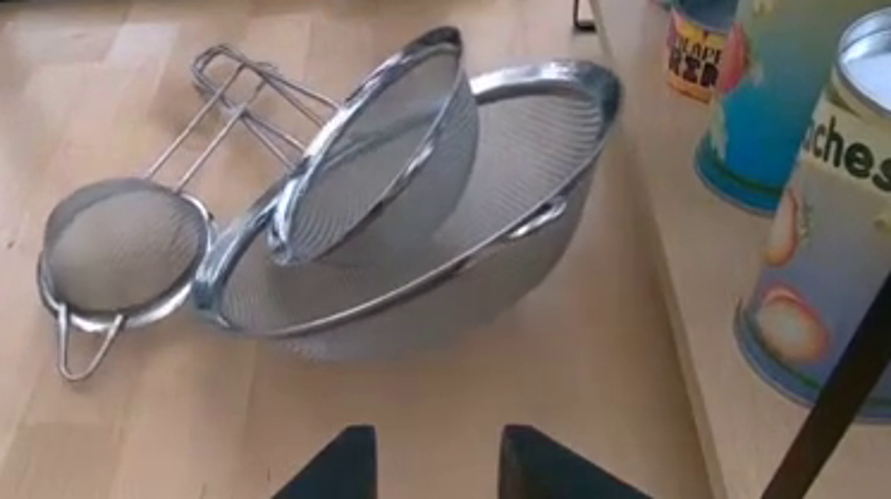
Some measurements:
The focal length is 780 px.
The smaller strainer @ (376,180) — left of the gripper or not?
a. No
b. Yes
b. Yes
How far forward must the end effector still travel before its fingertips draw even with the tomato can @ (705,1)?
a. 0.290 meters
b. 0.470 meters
a. 0.290 meters
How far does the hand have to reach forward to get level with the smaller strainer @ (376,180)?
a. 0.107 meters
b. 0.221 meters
b. 0.221 meters
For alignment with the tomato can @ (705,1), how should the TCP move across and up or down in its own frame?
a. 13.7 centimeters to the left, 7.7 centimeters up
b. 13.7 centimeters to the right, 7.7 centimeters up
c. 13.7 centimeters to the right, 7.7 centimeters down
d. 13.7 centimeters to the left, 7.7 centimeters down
b. 13.7 centimeters to the right, 7.7 centimeters up
